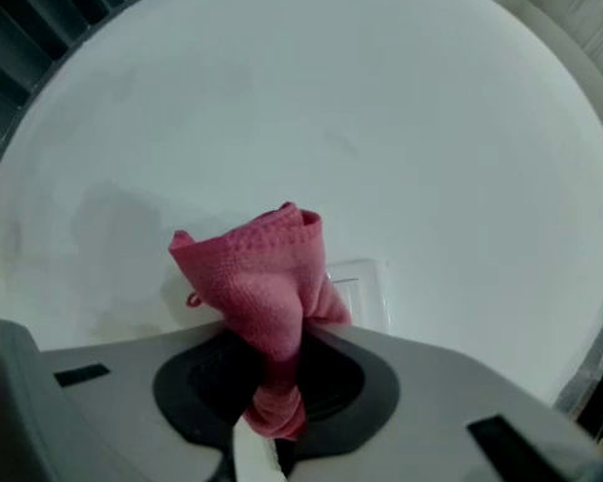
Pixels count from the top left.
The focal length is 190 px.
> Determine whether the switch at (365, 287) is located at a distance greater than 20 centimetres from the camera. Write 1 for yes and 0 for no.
0
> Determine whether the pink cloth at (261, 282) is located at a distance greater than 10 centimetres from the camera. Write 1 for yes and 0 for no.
0
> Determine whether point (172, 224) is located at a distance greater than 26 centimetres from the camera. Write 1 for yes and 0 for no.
0
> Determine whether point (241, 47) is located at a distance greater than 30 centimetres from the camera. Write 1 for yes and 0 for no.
0
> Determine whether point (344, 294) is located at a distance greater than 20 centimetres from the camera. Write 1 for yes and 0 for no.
0
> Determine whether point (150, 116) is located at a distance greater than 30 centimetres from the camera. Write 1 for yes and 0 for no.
0
